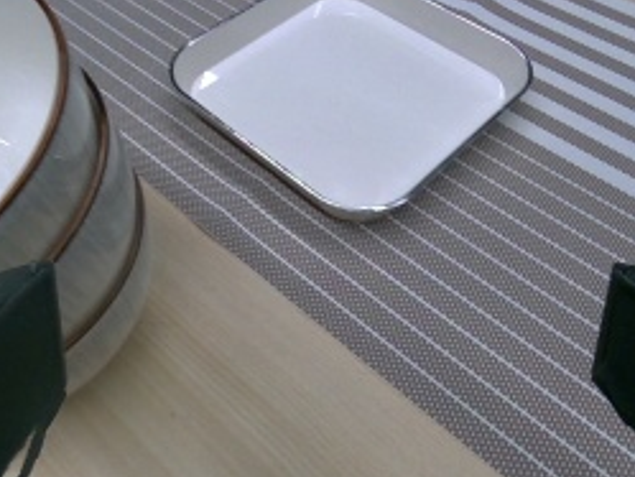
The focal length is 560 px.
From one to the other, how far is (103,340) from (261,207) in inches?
4.32

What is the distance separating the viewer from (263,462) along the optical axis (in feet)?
0.655

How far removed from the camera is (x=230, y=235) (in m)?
0.252

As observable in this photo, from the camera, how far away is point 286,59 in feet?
1.045

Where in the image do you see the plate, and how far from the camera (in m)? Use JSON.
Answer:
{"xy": [353, 82], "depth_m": 0.309}

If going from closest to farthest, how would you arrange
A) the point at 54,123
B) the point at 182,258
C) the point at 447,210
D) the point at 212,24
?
1. the point at 54,123
2. the point at 182,258
3. the point at 447,210
4. the point at 212,24

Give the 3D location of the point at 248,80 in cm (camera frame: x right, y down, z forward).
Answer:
(-3.9, -8.8, 30.8)

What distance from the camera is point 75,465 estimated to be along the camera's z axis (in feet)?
0.641

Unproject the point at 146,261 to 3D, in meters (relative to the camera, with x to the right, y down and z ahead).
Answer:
(-0.059, 0.008, 0.186)

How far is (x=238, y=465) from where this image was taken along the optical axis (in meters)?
0.199

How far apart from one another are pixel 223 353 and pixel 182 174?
0.097 metres

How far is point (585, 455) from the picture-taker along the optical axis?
0.680ft

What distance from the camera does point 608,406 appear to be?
21.7 cm

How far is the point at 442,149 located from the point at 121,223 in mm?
178

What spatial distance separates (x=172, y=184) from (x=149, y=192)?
0.46 inches

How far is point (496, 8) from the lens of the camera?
35.5cm

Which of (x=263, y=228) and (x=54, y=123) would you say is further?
(x=263, y=228)

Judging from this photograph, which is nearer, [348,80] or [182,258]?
[182,258]
